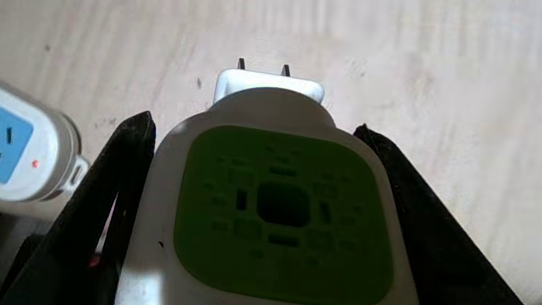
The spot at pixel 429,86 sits 261 millimetres from the camera.
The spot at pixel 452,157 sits 259 millimetres from the camera.
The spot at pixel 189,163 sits 89 millimetres from the camera.
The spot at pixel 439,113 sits 260 millimetres from the camera.
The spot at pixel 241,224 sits 81 millimetres from the camera.
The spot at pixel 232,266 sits 75 millimetres from the camera.
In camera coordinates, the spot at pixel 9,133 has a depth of 218 millimetres.
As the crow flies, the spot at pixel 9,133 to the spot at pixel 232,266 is 194 millimetres.
